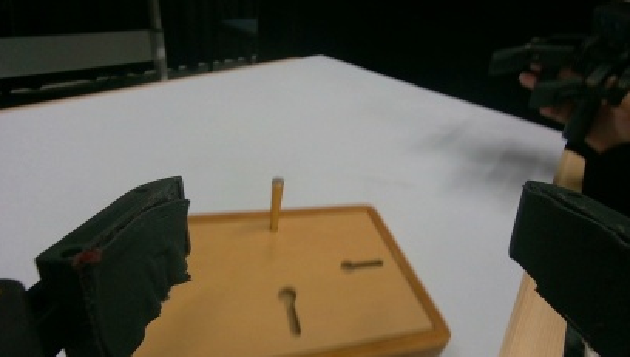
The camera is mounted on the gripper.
More than 40 centimeters between the camera and the point at (360, 274)? True or false?
=> false
The thin wooden peg at (277, 203) from the point at (447, 125), distance? (Use "not visible" if it's out of view.)
=> That's roughly 36.4 centimeters.
